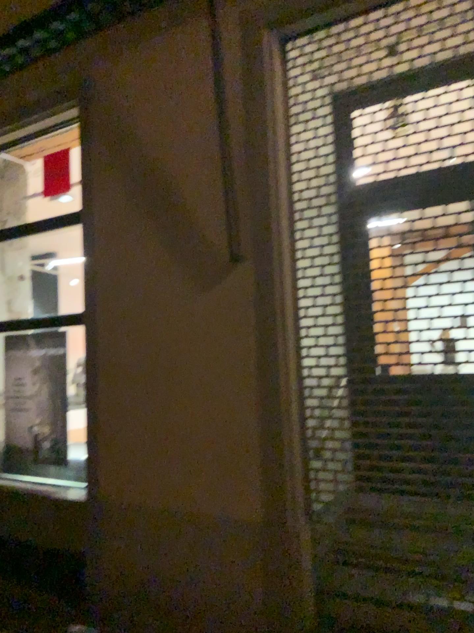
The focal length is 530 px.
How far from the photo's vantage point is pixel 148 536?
3.61 m

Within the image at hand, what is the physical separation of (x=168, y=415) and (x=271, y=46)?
2.47 m

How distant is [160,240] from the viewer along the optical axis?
3.69m

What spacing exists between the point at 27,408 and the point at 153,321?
1.74 meters

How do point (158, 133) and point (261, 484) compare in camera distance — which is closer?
point (261, 484)

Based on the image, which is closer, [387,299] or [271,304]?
[387,299]

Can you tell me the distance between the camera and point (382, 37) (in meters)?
3.20

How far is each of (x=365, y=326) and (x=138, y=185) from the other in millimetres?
1906

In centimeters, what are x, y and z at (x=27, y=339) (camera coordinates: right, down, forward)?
(-184, 26, 468)

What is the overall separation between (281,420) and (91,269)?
6.07 feet

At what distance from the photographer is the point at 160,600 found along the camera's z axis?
348 centimetres

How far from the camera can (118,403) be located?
12.5 feet

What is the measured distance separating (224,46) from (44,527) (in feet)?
12.1

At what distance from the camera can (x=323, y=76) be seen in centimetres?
333

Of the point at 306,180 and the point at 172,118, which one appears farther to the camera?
the point at 172,118

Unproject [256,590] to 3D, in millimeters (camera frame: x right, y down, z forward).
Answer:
(124, 1678, 3170)

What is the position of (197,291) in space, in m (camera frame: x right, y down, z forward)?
(-0.25, -0.12, 3.51)

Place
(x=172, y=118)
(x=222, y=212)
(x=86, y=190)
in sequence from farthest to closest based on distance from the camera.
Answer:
(x=86, y=190) > (x=172, y=118) > (x=222, y=212)

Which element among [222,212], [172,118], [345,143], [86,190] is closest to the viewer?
[345,143]

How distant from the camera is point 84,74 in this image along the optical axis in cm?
418

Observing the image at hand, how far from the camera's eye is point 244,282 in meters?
3.31

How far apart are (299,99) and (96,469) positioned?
2.93 meters

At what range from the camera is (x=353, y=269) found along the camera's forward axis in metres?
3.13
